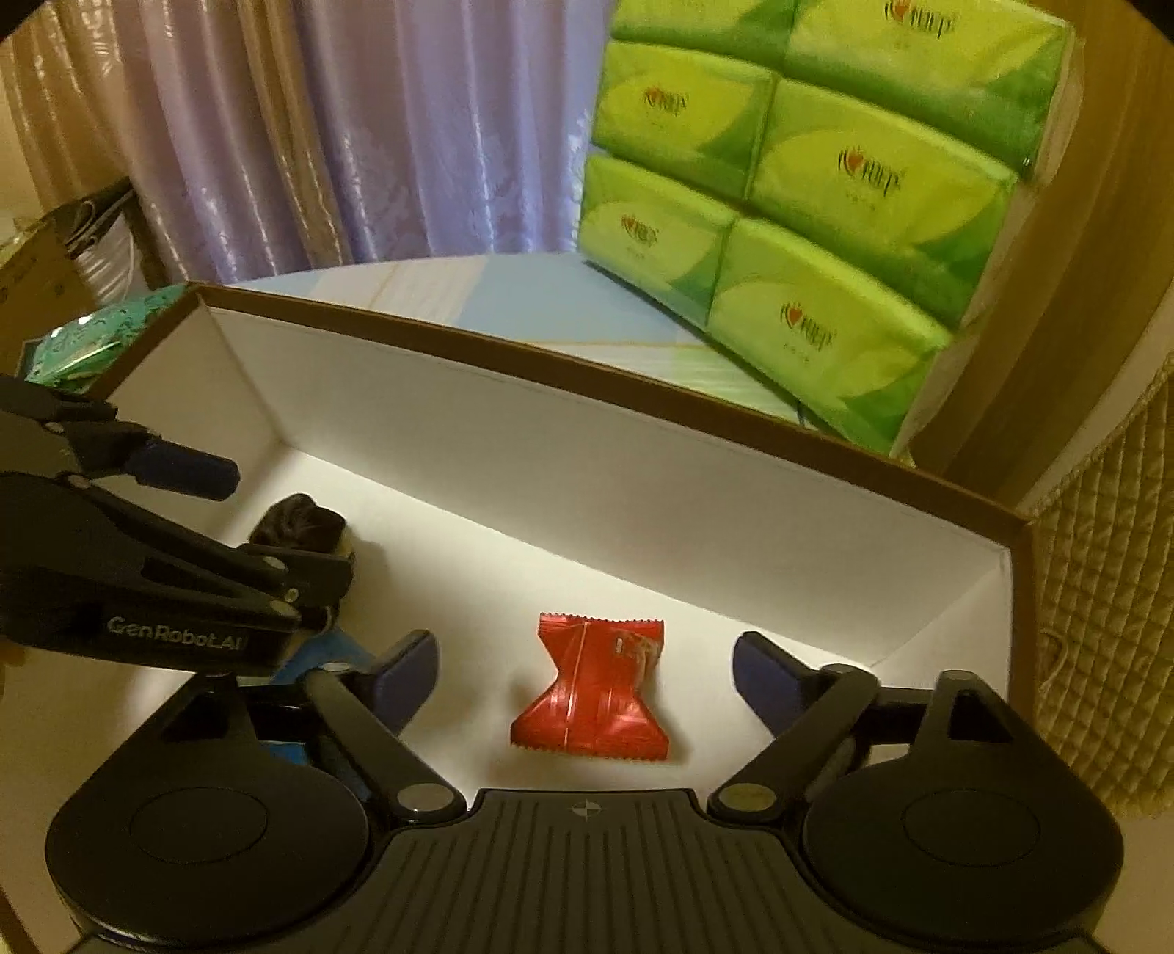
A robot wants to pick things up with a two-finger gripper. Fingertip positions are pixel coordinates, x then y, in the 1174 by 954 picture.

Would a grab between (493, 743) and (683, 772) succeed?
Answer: Yes

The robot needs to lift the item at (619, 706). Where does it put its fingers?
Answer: [[498, 727], [680, 726]]

